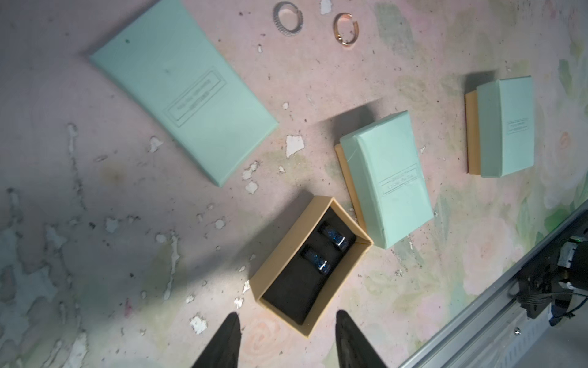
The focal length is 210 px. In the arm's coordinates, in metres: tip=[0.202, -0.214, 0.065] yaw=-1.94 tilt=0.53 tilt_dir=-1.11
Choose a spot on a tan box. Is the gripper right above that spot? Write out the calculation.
Tan box: pixel (291, 244)
Where the gripper would land: (267, 280)
Gap right in the image: about 0.017 m
Gap up in the image: about 0.017 m
Image right, in the arm's axes = (cos(yaw), sin(yaw)) = (cos(-1.94), sin(-1.94)) = (-0.361, -0.933)
Image up, in the arm's axes = (-sin(yaw), cos(yaw)) = (0.933, -0.361)
Move = gap right * image right + gap up * image up = 0.017 * (-0.361, -0.933) + 0.017 * (0.933, -0.361) = (0.010, -0.022) m
Target = tip + move = (0.202, -0.214) + (0.010, -0.022) = (0.212, -0.236) m
Length of the move = sqrt(0.010^2 + (-0.022)^2) = 0.024 m
Lined up (within 0.02 m)? 0.024 >= 0.02, so no
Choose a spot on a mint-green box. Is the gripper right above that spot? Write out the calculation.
Mint-green box: pixel (380, 151)
Where the gripper would land: (267, 280)
Gap right in the image: about 0.074 m
Gap up in the image: about 0.074 m
Image right, in the arm's axes = (cos(yaw), sin(yaw)) = (cos(-1.94), sin(-1.94)) = (-0.361, -0.933)
Image up, in the arm's axes = (-sin(yaw), cos(yaw)) = (0.933, -0.361)
Move = gap right * image right + gap up * image up = 0.074 * (-0.361, -0.933) + 0.074 * (0.933, -0.361) = (0.042, -0.096) m
Target = tip + move = (0.202, -0.214) + (0.042, -0.096) = (0.244, -0.310) m
Length of the move = sqrt(0.042^2 + (-0.096)^2) = 0.105 m
Lined up (within 0.02 m)? 0.105 >= 0.02, so no
